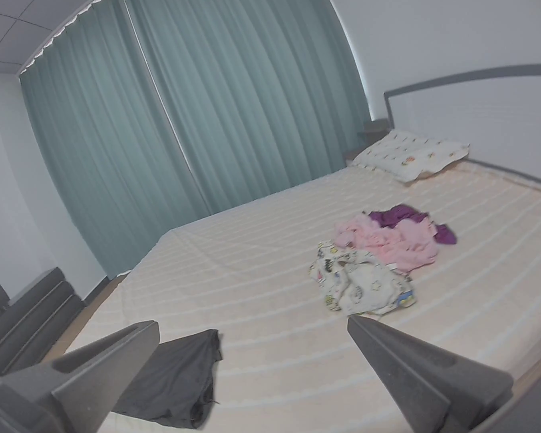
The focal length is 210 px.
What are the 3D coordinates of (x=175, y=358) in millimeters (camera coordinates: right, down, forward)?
(-228, 355, 417)

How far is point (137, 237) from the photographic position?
1.943 m

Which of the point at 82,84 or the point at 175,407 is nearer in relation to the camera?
the point at 175,407

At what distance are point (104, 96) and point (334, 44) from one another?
7.000 feet

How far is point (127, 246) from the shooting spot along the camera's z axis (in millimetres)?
1966

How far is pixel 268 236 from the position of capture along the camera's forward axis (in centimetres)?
92.3

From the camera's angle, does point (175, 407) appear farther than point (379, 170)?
No

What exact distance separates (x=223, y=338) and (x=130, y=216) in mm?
1935

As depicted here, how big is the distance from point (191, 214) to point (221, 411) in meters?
1.776

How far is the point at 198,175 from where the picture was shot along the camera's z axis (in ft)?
5.813

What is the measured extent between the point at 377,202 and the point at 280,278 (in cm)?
55.3

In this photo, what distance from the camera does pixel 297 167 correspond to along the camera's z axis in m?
1.823

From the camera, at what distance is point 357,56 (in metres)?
1.437

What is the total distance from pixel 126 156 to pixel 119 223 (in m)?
0.732

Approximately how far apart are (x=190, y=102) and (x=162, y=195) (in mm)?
896

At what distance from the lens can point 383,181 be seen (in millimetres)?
1023

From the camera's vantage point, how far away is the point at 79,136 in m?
1.487

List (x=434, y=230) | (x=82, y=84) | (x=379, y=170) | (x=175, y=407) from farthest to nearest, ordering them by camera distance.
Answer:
(x=82, y=84)
(x=379, y=170)
(x=434, y=230)
(x=175, y=407)

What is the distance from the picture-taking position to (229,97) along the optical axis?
156.1 centimetres

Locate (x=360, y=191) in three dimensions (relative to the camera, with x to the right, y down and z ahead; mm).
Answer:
(463, -129, 1032)

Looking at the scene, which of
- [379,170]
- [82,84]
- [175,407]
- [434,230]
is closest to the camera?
[175,407]

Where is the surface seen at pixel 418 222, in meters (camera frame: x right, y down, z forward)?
(0.445, 0.015, 0.555)

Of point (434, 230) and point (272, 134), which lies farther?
point (272, 134)
